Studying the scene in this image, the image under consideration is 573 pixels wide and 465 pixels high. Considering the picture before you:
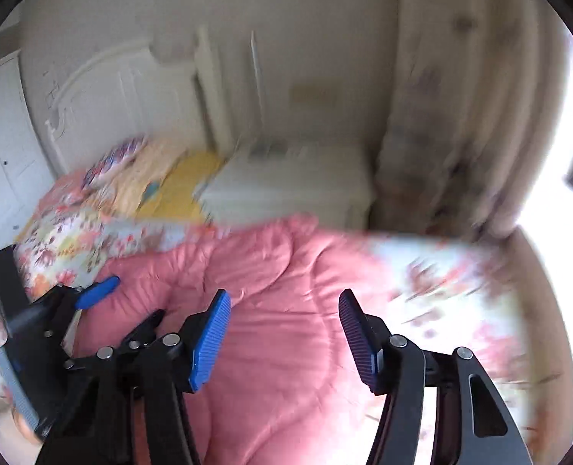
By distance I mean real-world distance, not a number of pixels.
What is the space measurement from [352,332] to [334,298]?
49 millimetres

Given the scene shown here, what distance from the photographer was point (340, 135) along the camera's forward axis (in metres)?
0.866

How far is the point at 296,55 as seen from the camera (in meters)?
0.676

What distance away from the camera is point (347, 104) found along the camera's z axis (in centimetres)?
77.7

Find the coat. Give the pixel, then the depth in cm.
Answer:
(282,329), 12.5 cm

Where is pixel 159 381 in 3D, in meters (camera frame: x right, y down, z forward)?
(-0.036, 0.042, 0.050)

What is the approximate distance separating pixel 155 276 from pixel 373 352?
0.641 ft

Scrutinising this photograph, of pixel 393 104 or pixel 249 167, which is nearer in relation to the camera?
pixel 393 104

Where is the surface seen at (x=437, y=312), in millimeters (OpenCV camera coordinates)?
(167, 87, 211)

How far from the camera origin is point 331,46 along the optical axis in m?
0.629

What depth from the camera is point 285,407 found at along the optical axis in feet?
0.301

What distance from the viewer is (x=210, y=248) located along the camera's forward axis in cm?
19.5

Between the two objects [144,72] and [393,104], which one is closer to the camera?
[393,104]

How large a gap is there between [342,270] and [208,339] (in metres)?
0.107

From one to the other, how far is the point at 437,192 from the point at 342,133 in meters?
0.510

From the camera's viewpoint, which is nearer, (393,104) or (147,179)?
(393,104)

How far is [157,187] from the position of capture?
79.6 cm

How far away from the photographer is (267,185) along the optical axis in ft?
2.272
